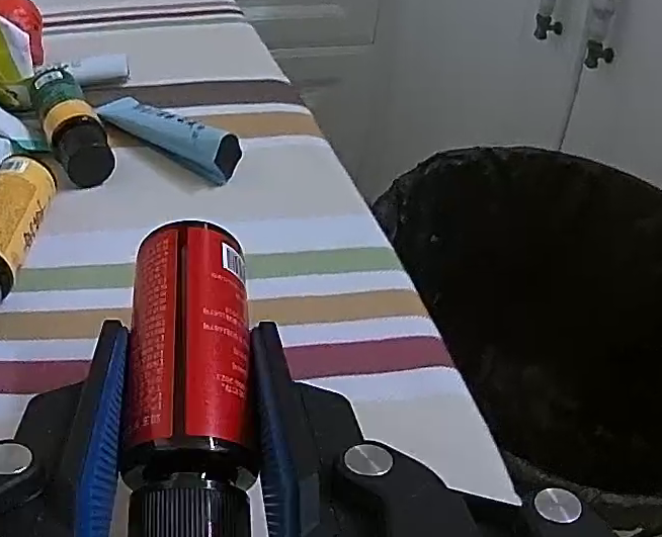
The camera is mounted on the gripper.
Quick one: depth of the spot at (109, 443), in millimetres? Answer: Roughly 89mm from the viewpoint.
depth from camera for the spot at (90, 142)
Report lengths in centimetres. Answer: Depth: 21.3cm.
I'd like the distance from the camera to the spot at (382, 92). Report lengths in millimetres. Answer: The camera is 979mm from the spot at (382, 92).
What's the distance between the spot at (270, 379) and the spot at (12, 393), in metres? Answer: Roughly 0.086m in a straight line.
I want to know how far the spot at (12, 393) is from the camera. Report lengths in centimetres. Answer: Maybe 14.5cm.
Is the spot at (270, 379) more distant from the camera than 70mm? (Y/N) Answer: Y.
